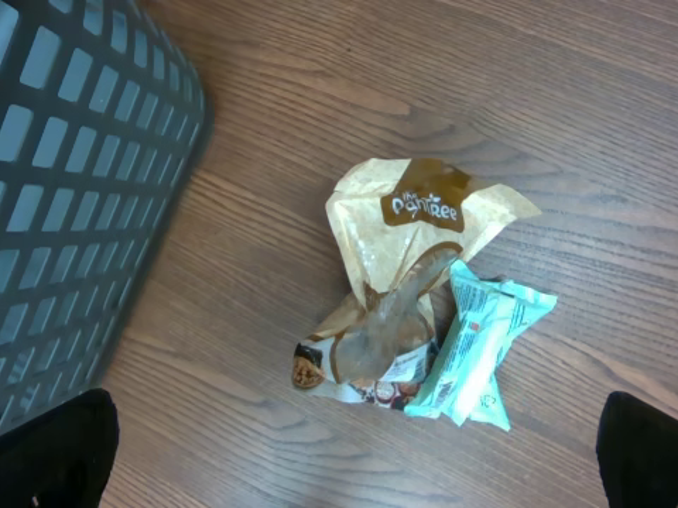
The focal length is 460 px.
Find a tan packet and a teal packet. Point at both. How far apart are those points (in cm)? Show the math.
Tan packet: pixel (411, 209), depth ≈ 31.2 cm
Teal packet: pixel (499, 305), depth ≈ 33.4 cm
Offset across the image ≈ 9.5 cm
Depth offset = 33.4 - 31.2 = 2.2 cm
Distance = √(offset across the image² + depth offset²) = √(9.5² + 2.2²) = 9.8 cm
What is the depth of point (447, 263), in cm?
34.0
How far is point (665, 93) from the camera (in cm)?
35.2
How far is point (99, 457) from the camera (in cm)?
9.0
